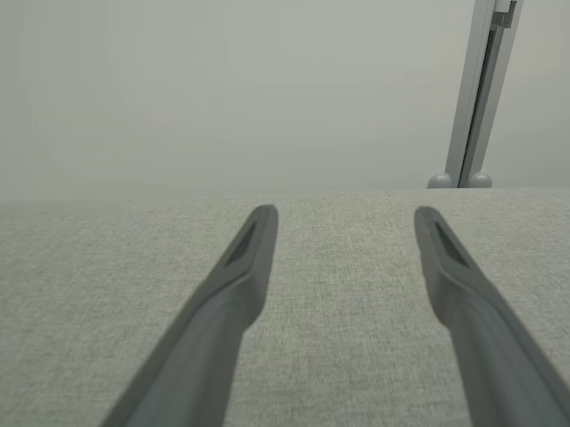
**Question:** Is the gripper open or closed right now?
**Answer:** It's open, with a clear gap between the fingers.

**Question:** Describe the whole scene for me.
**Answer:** Two grey gripper fingers reach in from the bottom of the frame over a flat, speckled beige-grey surface that looks like fabric. Behind it is a plain pale backdrop. At the upper right, a grey metal upright with rounded pieces at its base stands at the far edge of the surface.

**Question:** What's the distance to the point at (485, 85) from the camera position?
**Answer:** 493 millimeters

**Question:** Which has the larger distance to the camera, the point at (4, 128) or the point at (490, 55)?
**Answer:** The point at (4, 128)

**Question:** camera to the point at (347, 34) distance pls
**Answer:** 464 millimeters

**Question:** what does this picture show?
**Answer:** A wrist-camera style view of two grey gripper fingers over an empty, textured beige-grey surface, with a pale backdrop and a grey metal upright at the back right.

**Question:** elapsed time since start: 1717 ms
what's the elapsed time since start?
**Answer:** 1717 ms

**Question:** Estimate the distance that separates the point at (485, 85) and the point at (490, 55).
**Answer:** 44 millimeters

